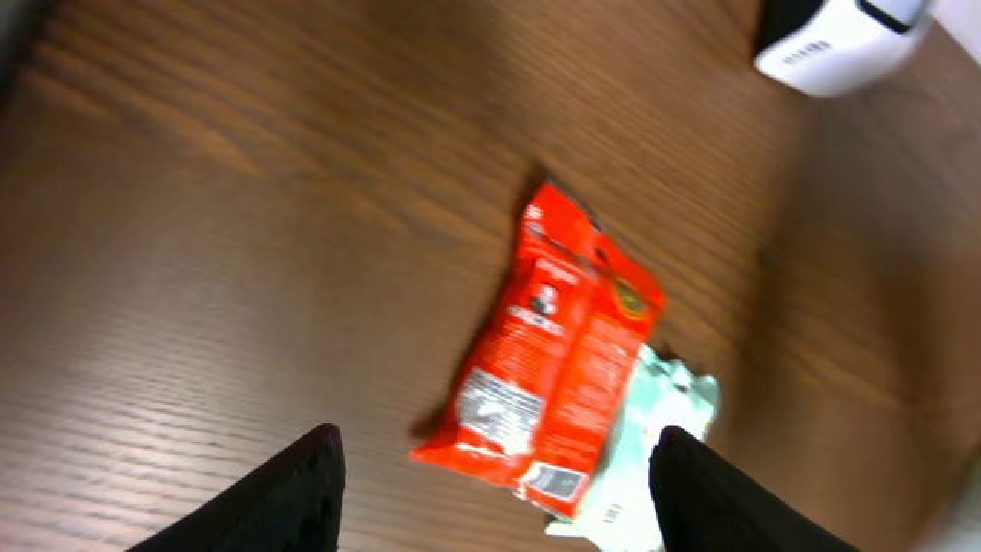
Approach-axis distance from fingertips to the package at (518, 436), please.
Answer: Approximately 126 mm
Move the jaws to point at the barcode at (554, 480): how far each way?
Answer: Right by 34 mm and down by 153 mm
What direction, left or right, puts the gripper in line with the package at (518, 436)?
Answer: Right
how much further does the gripper need to advance to be level with the barcode at (554, 480)
Answer: Approximately 129 mm
